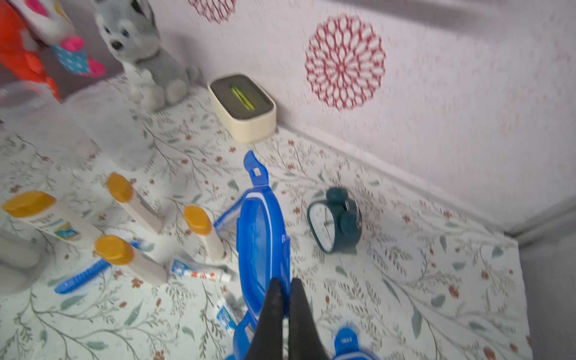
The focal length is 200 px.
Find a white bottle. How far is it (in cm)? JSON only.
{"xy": [121, 189], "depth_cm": 27.3}
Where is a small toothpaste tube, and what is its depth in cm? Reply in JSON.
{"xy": [189, 269], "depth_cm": 33.0}
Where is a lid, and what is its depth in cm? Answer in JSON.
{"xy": [115, 250], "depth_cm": 22.6}
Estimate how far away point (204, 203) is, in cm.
40.6
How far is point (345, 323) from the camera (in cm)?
30.4
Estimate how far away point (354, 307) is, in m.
0.317
